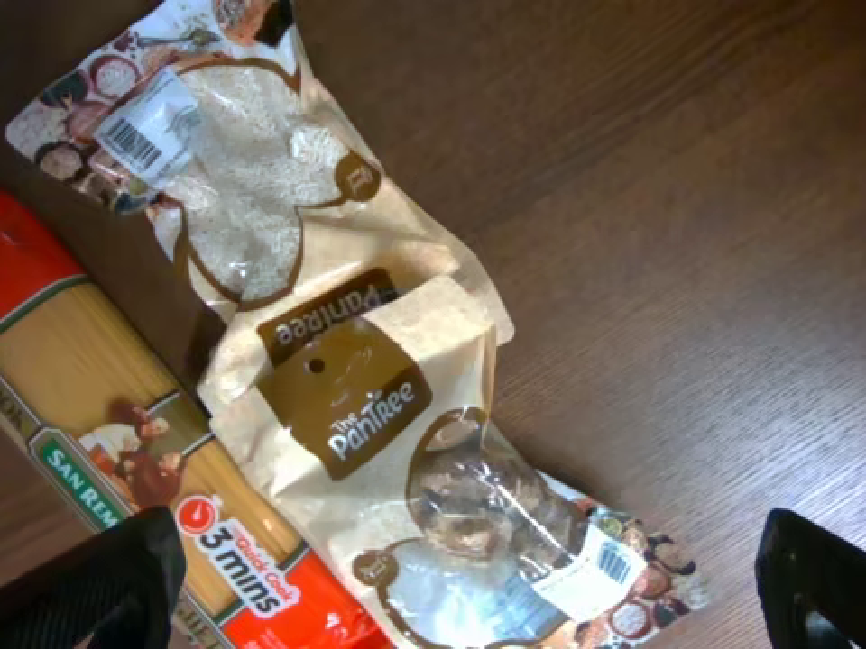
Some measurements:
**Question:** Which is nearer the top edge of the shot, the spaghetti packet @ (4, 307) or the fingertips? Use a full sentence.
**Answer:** The spaghetti packet @ (4, 307) is nearer the top of the shot than the fingertips.

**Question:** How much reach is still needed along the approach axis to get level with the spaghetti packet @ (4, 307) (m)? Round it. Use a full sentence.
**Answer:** The along-axis distance from the fingertips to the spaghetti packet @ (4, 307) works out to 0.19 metres.

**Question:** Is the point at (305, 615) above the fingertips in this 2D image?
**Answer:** No.

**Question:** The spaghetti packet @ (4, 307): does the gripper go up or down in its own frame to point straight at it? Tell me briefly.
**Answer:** Shift down.

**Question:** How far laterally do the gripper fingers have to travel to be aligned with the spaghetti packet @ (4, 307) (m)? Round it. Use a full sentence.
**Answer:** Centering the tool tip on the spaghetti packet @ (4, 307) calls for a sideways translation of 0.23 metres left.

